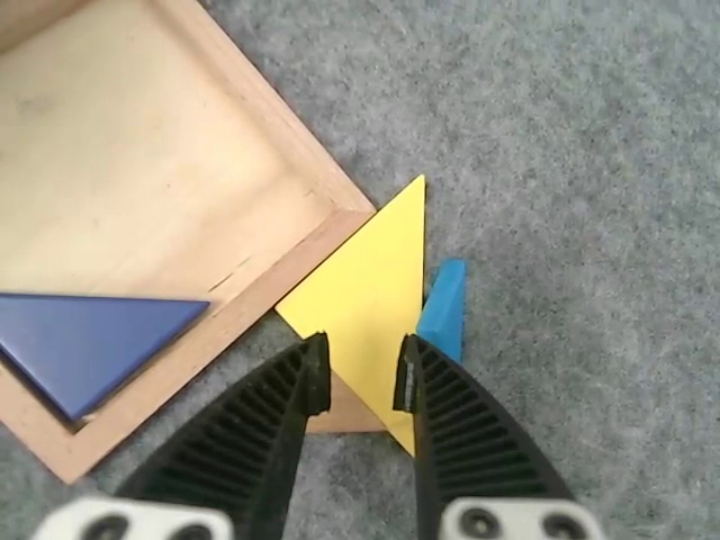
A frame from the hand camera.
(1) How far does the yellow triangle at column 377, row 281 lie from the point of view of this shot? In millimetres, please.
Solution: Around 171 millimetres.
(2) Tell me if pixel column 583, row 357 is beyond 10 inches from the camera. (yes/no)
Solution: no
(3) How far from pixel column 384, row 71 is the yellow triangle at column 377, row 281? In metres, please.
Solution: 0.080 metres
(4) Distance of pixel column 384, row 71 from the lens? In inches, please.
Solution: Close to 7.4 inches.
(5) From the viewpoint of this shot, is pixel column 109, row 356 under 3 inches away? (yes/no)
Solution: no
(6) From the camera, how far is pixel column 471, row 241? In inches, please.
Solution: Looks like 7.4 inches.
